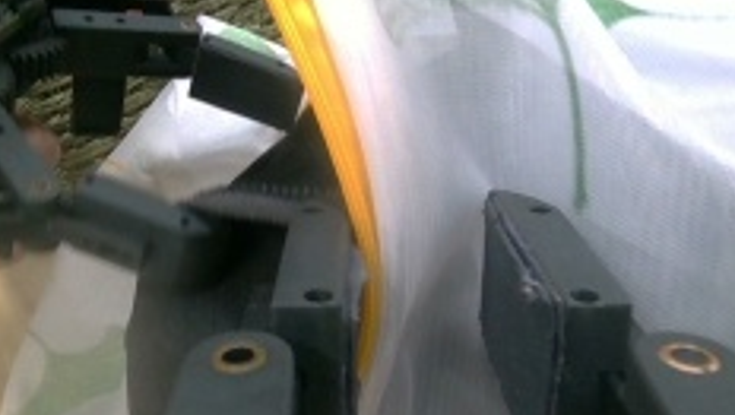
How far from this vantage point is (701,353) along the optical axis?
7.0 centimetres

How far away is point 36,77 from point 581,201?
17.5 cm

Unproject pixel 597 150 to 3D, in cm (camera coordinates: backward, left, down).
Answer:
(-11.7, -3.9, -1.0)

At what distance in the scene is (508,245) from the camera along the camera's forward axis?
90 millimetres

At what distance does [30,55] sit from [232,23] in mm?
142

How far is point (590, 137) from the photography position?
11.7 centimetres

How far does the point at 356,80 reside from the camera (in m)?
0.10

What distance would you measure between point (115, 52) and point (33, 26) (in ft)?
0.09

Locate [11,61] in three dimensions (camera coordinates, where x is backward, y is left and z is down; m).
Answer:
(-0.206, 0.108, -0.044)

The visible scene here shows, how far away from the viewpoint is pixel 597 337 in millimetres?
74

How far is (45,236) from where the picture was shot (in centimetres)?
18.0

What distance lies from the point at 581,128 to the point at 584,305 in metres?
0.05

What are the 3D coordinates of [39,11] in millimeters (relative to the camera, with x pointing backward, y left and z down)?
(-218, 105, -63)

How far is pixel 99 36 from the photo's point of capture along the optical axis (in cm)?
22.5

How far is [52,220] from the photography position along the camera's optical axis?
0.18 metres

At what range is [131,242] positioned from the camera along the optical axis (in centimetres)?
16.9
